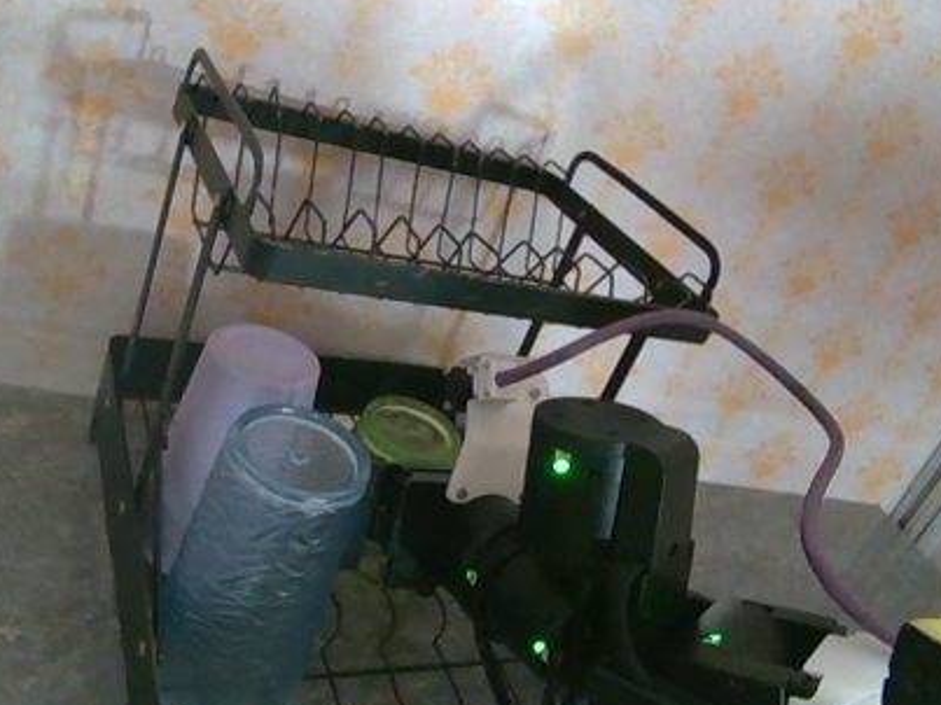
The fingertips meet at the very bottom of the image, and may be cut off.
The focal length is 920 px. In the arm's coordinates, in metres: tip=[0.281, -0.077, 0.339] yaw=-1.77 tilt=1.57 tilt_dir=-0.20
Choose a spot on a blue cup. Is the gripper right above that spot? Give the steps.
Blue cup: at (258, 563)
Where the gripper would land: below the picture
Offset right in the picture ≈ -0.007 m
Offset up in the picture ≈ 0.232 m
Picture right, in the arm's axes = (cos(yaw), sin(yaw)) = (cos(-1.77), sin(-1.77)) = (-0.198, -0.980)
Picture up, in the arm's axes = (-sin(yaw), cos(yaw)) = (0.980, -0.198)
Move = offset right × picture right + offset up × picture up = -0.007 × (-0.198, -0.980) + 0.232 × (0.980, -0.198) = (0.229, -0.039) m
New position = tip + move = (0.281, -0.077) + (0.229, -0.039) = (0.510, -0.116) m
Length of the move = √(0.229² + (-0.039)²) = 0.232 m
Lined up (within 0.02 m)? 0.232 ≥ 0.02, so no
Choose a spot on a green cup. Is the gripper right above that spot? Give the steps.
Green cup: at (409, 433)
Where the gripper would land: below the picture
Offset right in the picture ≈ 0.051 m
Offset up in the picture ≈ 0.344 m
Picture right, in the arm's axes = (cos(yaw), sin(yaw)) = (cos(-1.77), sin(-1.77)) = (-0.198, -0.980)
Picture up, in the arm's axes = (-sin(yaw), cos(yaw)) = (0.980, -0.198)
Move = offset right × picture right + offset up × picture up = 0.051 × (-0.198, -0.980) + 0.344 × (0.980, -0.198) = (0.327, -0.118) m
New position = tip + move = (0.281, -0.077) + (0.327, -0.118) = (0.608, -0.195) m
Length of the move = √(0.327² + (-0.118)²) = 0.348 m
Lined up (within 0.02 m)? 0.348 ≥ 0.02, so no
